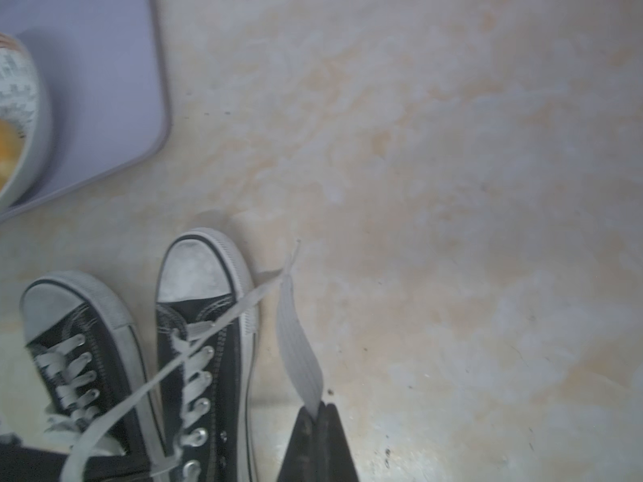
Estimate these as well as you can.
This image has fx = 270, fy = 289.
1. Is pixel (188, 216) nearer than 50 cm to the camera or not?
Yes
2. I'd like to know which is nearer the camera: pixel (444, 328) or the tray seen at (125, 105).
Pixel (444, 328)
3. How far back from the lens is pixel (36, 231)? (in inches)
11.7 in
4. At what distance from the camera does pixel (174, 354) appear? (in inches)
7.7 in
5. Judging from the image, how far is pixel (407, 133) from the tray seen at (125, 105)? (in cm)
28.4 cm
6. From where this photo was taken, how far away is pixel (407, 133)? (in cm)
21.5 cm
